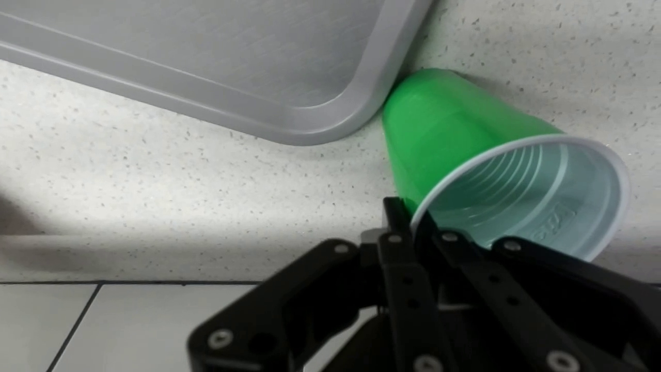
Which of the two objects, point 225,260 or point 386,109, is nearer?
point 386,109

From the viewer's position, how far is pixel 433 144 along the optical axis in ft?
0.501

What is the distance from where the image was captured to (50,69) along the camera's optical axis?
219 mm

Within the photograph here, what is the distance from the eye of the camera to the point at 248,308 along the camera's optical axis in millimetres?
92

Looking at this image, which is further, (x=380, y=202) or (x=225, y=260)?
(x=225, y=260)

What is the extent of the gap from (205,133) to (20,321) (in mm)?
262

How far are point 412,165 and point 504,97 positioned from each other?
0.412ft

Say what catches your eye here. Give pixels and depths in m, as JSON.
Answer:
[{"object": "counter", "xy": [232, 175], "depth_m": 0.288}, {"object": "tray", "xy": [289, 124], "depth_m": 0.245}, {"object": "green cup", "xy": [459, 126], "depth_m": 0.150}]

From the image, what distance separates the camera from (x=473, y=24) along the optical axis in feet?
0.712

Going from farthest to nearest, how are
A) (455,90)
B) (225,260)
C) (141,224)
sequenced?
(225,260)
(141,224)
(455,90)

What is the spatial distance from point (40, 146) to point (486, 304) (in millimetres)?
315

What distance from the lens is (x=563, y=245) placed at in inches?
6.77

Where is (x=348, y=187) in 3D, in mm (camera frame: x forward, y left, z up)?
(293, -12, -4)

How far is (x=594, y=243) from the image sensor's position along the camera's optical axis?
161mm

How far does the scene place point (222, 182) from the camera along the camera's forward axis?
0.957 feet

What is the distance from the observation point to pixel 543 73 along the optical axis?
235 mm

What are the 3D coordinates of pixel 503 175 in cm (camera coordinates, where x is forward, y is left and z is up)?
(19.8, -8.9, 0.3)

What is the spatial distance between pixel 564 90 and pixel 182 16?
0.238 metres
